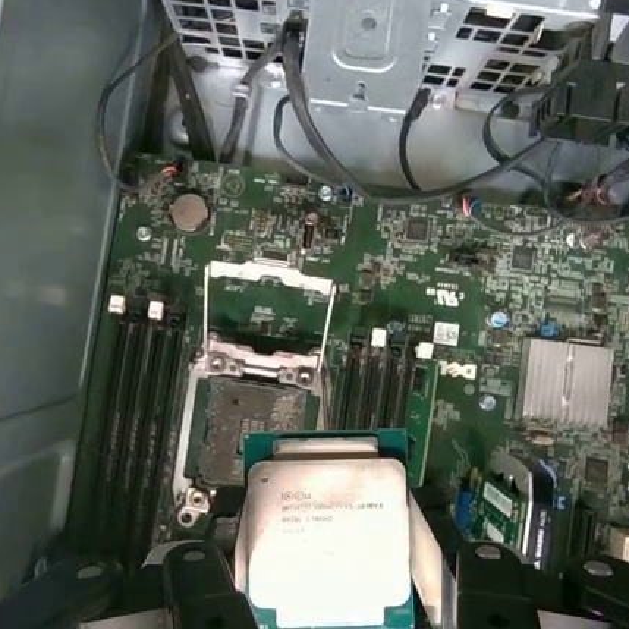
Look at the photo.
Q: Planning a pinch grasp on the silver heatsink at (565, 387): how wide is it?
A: around 4.7 cm
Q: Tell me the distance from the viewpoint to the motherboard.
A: around 31.3 cm
